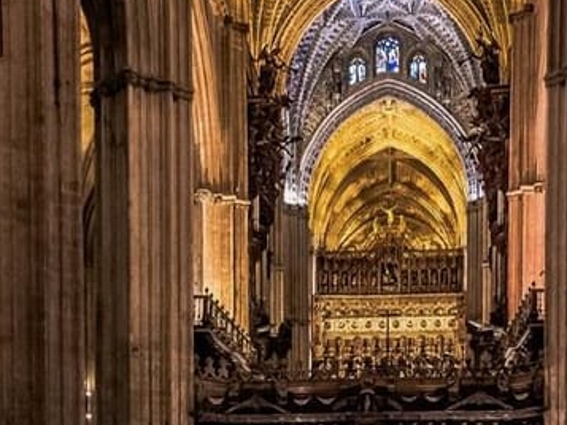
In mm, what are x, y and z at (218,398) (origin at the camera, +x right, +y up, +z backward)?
(-1435, -4131, -25223)

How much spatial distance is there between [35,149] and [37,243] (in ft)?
3.42

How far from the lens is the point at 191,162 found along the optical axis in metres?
21.3

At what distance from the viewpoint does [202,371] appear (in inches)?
987

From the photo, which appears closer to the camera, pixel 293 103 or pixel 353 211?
pixel 293 103

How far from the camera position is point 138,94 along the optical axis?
20.0 m

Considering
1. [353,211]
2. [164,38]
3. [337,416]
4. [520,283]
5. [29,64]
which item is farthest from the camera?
[353,211]

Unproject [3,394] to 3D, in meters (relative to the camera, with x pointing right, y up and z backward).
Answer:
(-2.95, -1.92, -12.22)

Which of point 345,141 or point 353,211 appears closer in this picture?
point 345,141

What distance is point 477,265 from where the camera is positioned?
46599 millimetres

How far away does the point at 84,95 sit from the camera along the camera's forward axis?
3146 centimetres

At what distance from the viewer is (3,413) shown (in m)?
12.2

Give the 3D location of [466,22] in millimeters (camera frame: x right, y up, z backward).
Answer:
(6788, 7066, -41790)

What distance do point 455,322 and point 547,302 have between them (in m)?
31.0

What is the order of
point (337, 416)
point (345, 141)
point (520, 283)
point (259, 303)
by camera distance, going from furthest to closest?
point (345, 141) > point (259, 303) > point (520, 283) > point (337, 416)

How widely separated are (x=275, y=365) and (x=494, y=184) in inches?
345

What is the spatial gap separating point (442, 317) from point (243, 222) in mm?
20746

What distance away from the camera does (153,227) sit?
19.9 m

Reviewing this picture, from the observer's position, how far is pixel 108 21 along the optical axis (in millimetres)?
20060

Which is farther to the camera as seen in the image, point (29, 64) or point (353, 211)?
point (353, 211)

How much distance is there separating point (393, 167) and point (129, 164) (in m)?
43.1

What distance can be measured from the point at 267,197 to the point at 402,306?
17236 mm

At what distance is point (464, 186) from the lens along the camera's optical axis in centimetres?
5389
